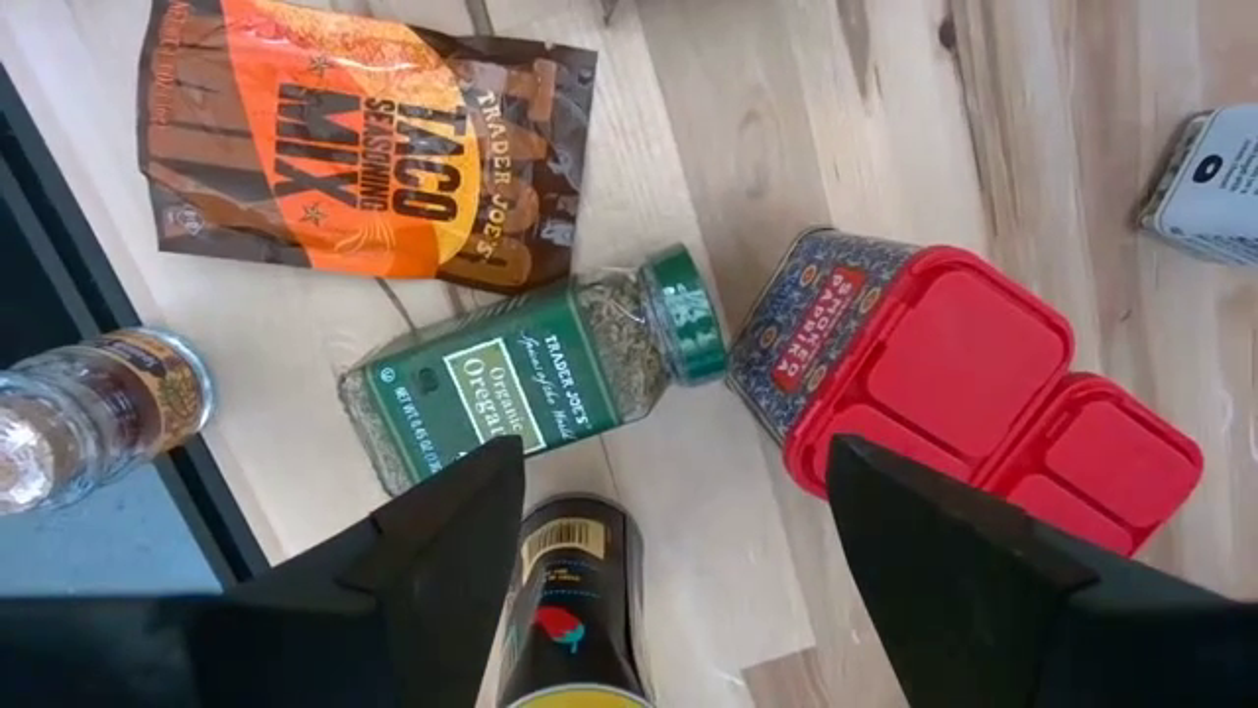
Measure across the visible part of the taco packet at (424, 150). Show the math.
Actual span ≈ 12.4 cm
Endpoints: (141, 116), (582, 170)
Span in pixels = √((582 − 141)² + (170 − 116)²) = 444 px
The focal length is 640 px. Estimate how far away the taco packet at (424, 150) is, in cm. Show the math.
Depth = focal length × actual span ÷ span in pixels = 640 × 12.4 ÷ 444 = 17.9 cm
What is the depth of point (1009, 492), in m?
0.153
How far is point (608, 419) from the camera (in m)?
0.185
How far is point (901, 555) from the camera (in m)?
0.085
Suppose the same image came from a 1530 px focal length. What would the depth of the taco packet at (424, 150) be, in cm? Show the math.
Depth = focal length × actual span ÷ span in pixels = 1530 × 12.4 ÷ 444 = 42.7 cm
